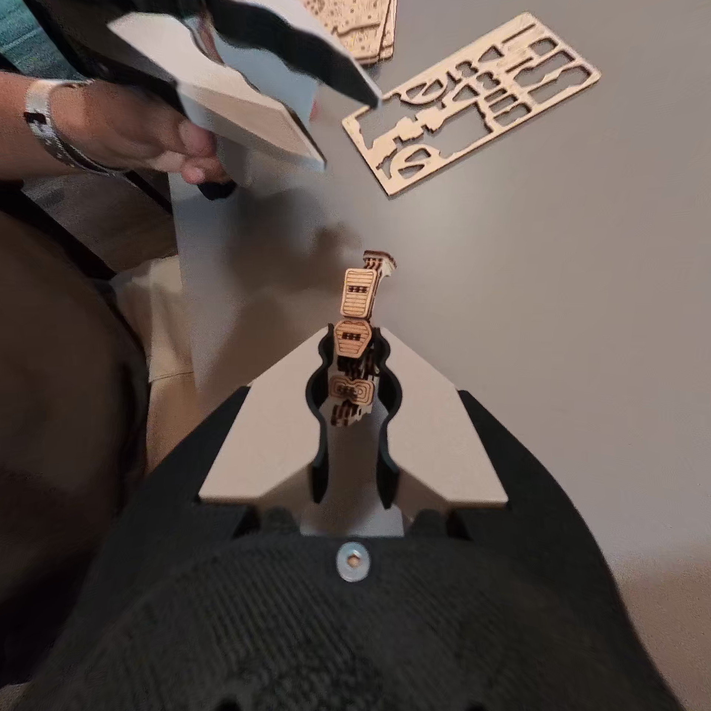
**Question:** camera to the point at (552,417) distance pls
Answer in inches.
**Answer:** 6.5 in.

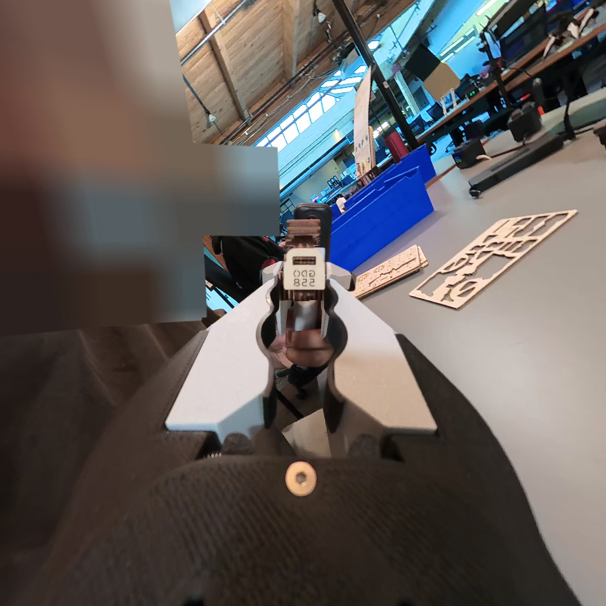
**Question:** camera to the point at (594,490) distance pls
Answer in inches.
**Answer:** 4.5 in.

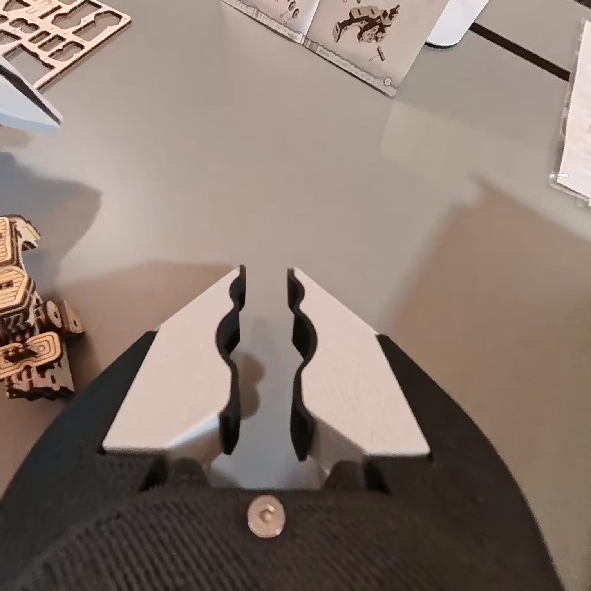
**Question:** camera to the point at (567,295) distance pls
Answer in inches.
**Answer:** 8.7 in.

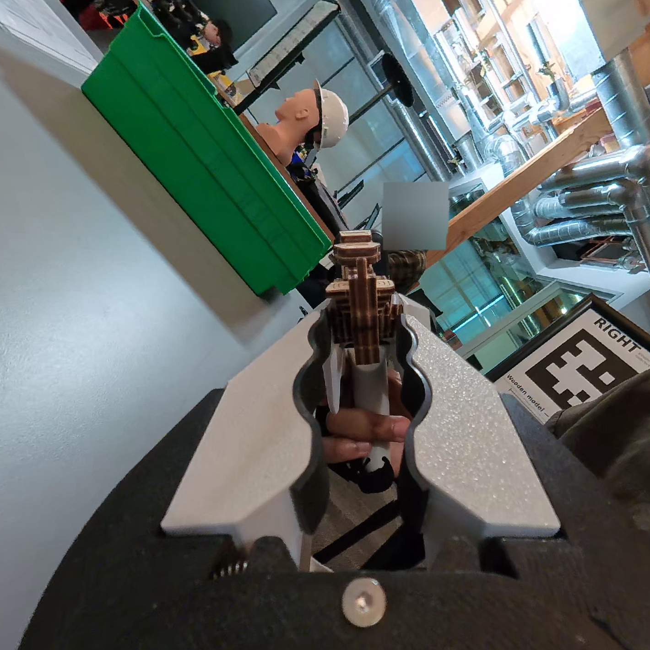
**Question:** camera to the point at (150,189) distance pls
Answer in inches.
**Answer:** 15.9 in.

